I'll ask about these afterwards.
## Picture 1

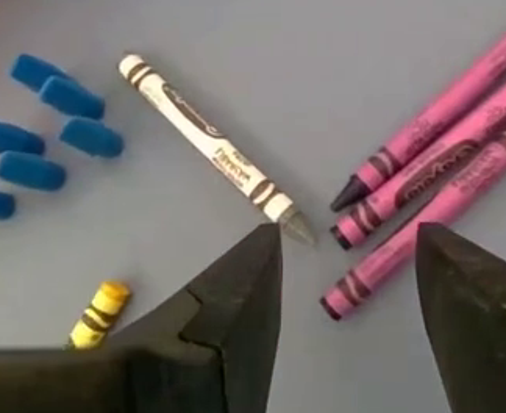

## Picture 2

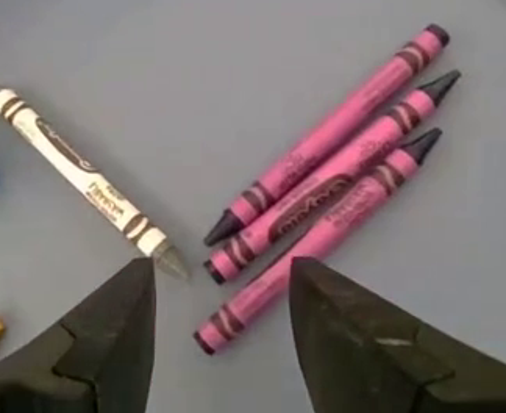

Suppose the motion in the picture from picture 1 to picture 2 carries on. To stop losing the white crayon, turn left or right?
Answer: left
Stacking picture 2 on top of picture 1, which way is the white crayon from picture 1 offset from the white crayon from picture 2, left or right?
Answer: right
